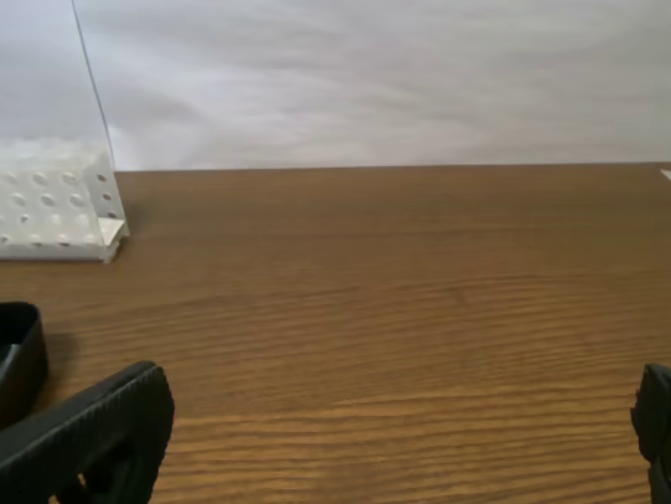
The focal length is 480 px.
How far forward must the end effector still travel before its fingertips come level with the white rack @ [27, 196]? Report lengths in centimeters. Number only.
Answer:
26.0
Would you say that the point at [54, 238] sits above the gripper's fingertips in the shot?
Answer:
yes
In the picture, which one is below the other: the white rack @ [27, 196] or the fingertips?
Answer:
the fingertips
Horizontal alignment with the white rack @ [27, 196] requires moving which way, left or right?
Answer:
left
